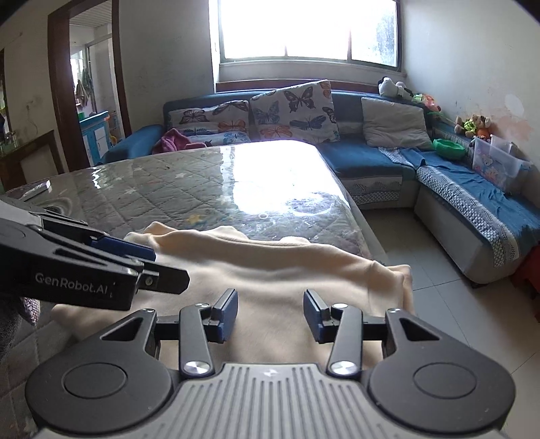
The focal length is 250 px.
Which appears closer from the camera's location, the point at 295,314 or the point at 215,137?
the point at 295,314

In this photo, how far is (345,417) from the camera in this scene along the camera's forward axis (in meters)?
0.04

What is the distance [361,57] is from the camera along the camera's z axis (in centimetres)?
216.4

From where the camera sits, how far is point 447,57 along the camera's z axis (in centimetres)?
141.0

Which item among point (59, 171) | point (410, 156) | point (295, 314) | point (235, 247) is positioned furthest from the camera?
point (59, 171)

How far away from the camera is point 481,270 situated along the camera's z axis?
2.913ft

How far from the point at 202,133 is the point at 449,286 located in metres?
1.74

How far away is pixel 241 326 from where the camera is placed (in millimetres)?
158

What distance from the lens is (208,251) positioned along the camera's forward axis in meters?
0.22

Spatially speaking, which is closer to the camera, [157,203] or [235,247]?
[235,247]

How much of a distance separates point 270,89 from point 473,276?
6.269ft

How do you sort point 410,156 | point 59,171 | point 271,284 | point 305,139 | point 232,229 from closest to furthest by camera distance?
point 271,284, point 232,229, point 410,156, point 305,139, point 59,171

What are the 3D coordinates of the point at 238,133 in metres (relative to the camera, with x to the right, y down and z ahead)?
(-0.209, -0.679, 1.599)

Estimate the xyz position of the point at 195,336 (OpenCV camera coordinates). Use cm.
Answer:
(-2.4, 3.3, 7.4)

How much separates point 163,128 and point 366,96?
1610 millimetres

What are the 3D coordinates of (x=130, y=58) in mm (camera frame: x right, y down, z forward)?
(-1131, -1426, 1431)

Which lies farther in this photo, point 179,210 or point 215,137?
point 215,137

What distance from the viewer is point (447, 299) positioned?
92.8 centimetres

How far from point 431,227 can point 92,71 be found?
4701 mm

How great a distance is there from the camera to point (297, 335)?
0.15 meters

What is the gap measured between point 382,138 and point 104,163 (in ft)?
6.11

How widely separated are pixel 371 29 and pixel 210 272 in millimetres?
3165

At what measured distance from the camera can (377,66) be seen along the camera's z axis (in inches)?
85.44
